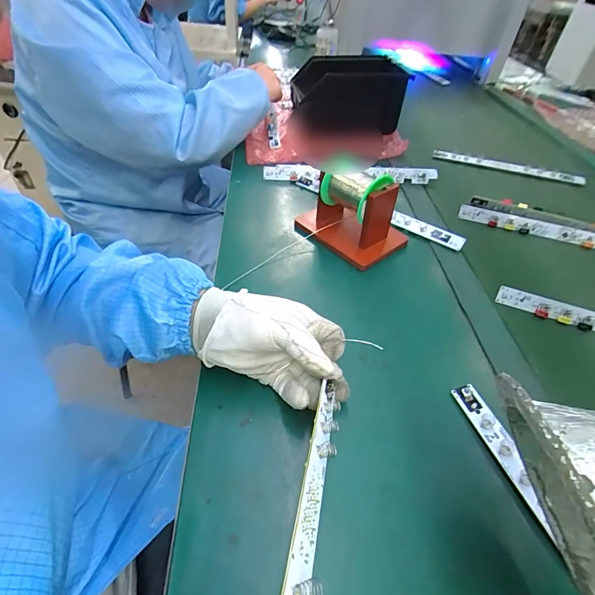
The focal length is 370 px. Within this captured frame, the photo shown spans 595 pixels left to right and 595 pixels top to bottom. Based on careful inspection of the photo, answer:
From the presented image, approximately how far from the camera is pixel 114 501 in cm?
34.9

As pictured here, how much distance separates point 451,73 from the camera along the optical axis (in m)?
1.305

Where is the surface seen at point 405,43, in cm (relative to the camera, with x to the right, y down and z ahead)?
(35.1, -82.5, 120.9)

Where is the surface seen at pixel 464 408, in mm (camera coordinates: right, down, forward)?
(157, 104, 348)

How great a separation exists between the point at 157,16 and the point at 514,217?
30.47 inches

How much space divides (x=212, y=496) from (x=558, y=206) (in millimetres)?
776

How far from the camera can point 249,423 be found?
329 mm

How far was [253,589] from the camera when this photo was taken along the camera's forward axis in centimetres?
24.6

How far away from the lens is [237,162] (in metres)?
0.716

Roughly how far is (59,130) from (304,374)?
2.188 ft

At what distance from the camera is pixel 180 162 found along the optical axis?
64.7 cm

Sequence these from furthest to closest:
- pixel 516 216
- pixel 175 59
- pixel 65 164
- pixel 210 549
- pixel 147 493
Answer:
pixel 175 59
pixel 65 164
pixel 516 216
pixel 147 493
pixel 210 549

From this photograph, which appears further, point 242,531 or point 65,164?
point 65,164

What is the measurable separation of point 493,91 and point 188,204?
3.430ft

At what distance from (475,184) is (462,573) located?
64.6 cm

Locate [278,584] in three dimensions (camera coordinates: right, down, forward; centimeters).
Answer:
(-1.3, 19.2, 24.8)

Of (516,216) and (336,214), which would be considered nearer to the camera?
(336,214)

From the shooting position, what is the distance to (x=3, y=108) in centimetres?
124.8

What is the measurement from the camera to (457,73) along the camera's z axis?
130.2 centimetres

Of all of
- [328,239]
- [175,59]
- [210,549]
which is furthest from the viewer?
[175,59]

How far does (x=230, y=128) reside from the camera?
659mm

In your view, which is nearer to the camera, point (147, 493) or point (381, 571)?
point (381, 571)

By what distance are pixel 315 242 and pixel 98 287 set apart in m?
0.290
